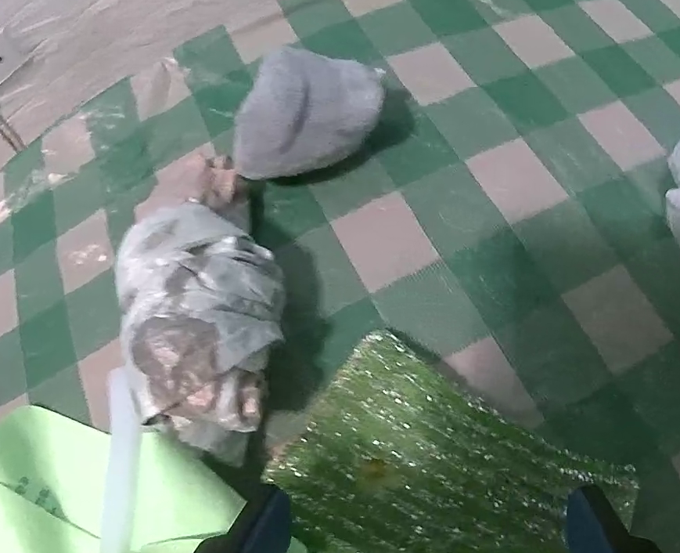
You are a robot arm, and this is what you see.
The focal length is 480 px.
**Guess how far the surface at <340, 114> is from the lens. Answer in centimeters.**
16.9 centimetres

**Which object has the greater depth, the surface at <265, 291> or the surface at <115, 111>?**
the surface at <115, 111>

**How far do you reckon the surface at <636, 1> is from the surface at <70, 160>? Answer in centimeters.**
32.6 centimetres

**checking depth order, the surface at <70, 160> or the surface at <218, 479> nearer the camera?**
the surface at <218, 479>

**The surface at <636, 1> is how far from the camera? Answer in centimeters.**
21.4 centimetres

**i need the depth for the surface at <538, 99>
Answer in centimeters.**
19.8 centimetres

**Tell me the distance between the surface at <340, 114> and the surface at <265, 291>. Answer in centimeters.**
6.9 centimetres

